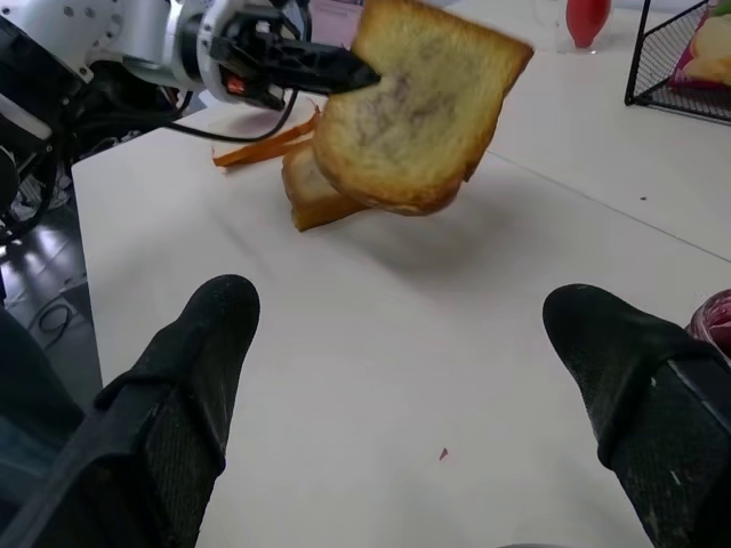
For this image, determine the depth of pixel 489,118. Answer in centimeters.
28.2 centimeters.
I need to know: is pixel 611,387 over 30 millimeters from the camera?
Yep.
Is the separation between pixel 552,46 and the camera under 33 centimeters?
Nope.
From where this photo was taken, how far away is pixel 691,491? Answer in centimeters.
6.1 centimeters.
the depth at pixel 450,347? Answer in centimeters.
28.4 centimeters.
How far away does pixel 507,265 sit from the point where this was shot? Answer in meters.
0.327 meters.
